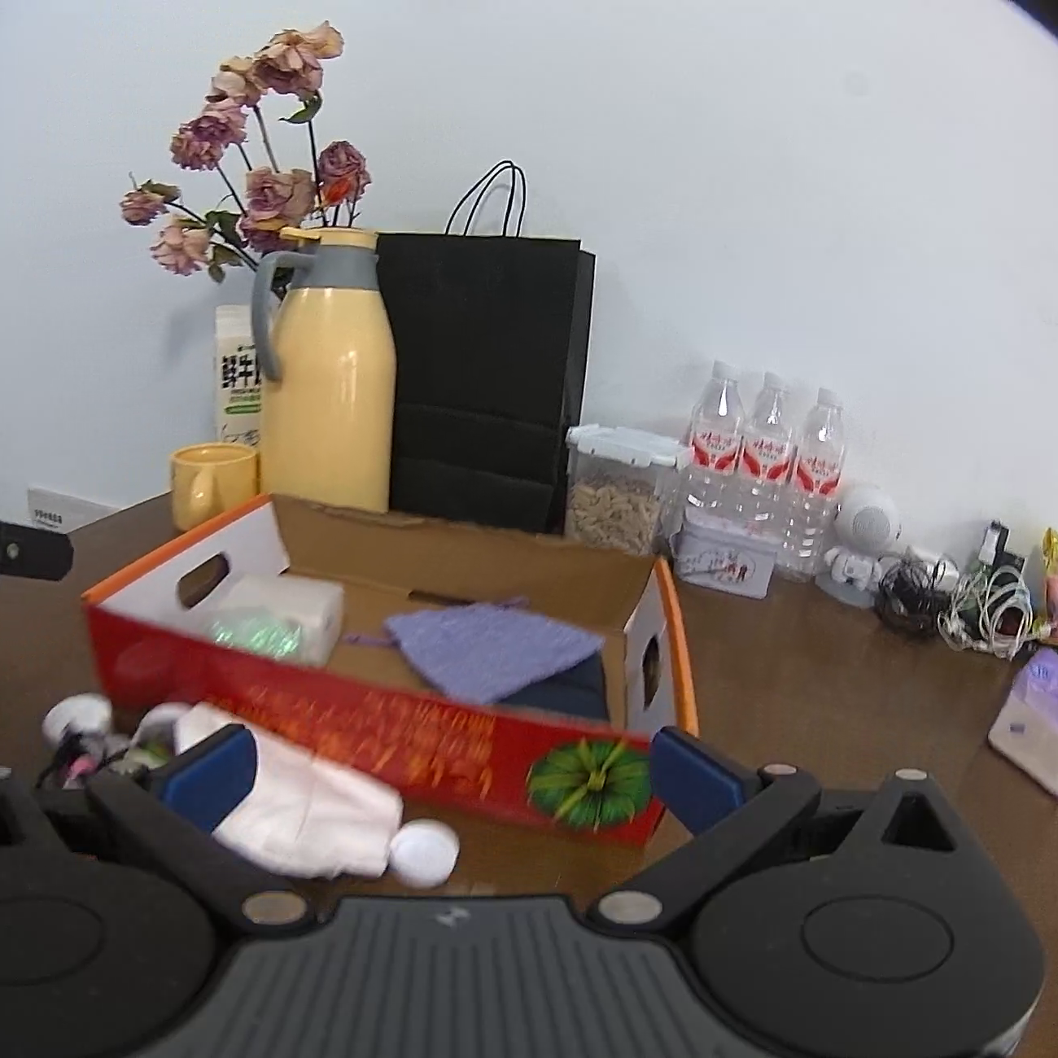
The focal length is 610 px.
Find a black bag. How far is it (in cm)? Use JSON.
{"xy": [487, 313], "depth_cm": 59.7}
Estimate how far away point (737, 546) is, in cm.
56.3
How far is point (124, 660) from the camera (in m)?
0.30
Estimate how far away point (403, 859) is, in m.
0.25
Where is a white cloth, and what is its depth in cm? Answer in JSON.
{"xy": [312, 817], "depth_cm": 24.4}
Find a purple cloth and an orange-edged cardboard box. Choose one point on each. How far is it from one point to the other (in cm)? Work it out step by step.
Purple cloth: pixel (478, 652), depth ≈ 38.6 cm
Orange-edged cardboard box: pixel (519, 766), depth ≈ 26.3 cm
Gap in the image plane ≈ 4.1 cm
Depth gap = 38.6 − 26.3 = 12.3 cm
Straight-line distance = √(gap in the image plane² + depth gap²) = √(4.1² + 12.3²) = 13.0 cm
